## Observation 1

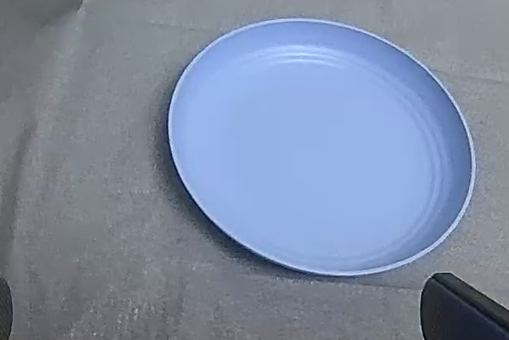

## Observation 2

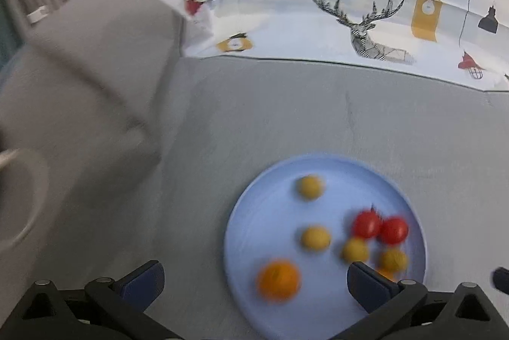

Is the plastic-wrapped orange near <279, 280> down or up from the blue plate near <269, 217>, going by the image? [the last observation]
down

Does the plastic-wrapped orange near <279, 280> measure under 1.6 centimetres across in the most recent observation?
nope

